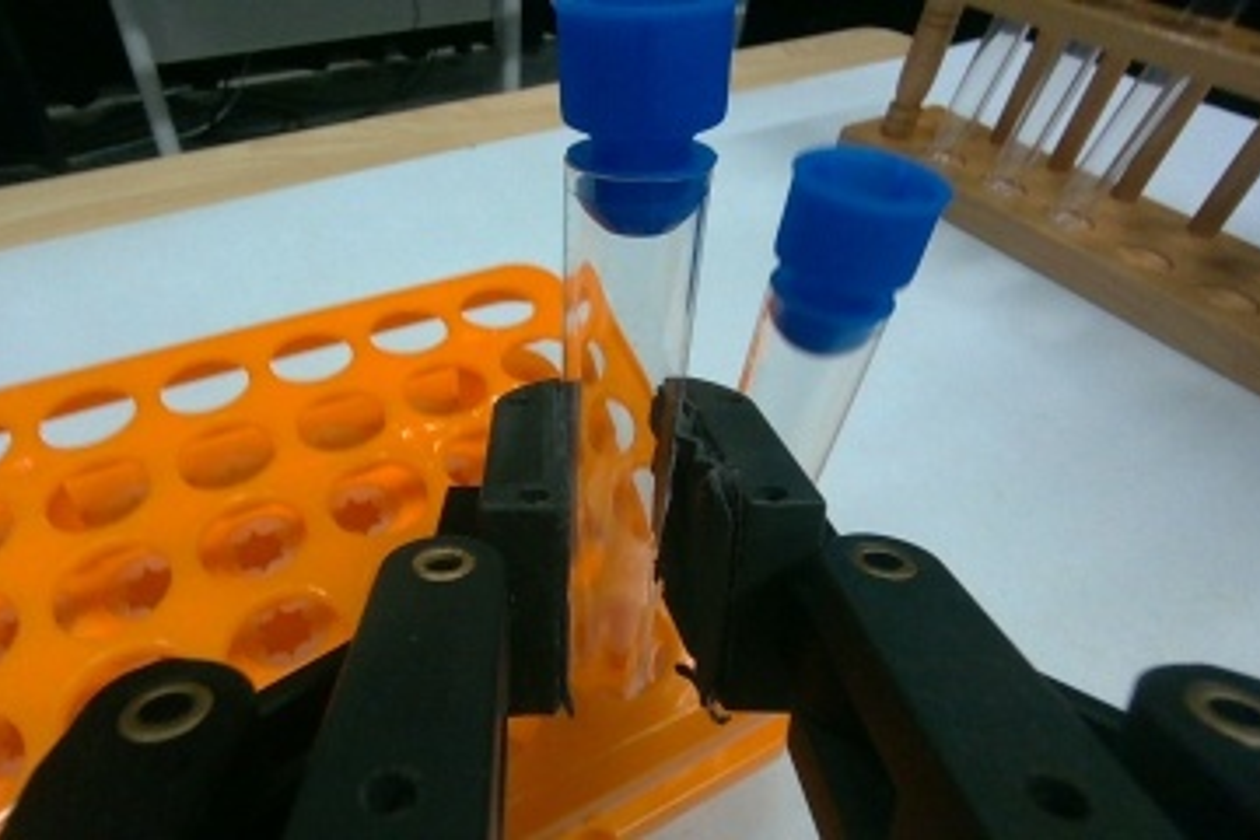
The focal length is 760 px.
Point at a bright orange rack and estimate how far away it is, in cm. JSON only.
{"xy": [75, 526], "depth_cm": 13.6}
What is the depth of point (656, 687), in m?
0.10
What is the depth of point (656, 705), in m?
0.10
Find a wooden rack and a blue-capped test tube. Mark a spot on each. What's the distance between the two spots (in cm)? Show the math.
Wooden rack: at (1149, 260), depth ≈ 27.7 cm
Blue-capped test tube: at (869, 201), depth ≈ 7.7 cm
Offset in the image plane ≈ 19.2 cm
Depth offset = 27.7 − 7.7 = 20.0 cm
Distance = √(offset in the image plane² + depth offset²) = √(19.2² + 20.0²) = 27.7 cm
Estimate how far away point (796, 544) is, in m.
0.07
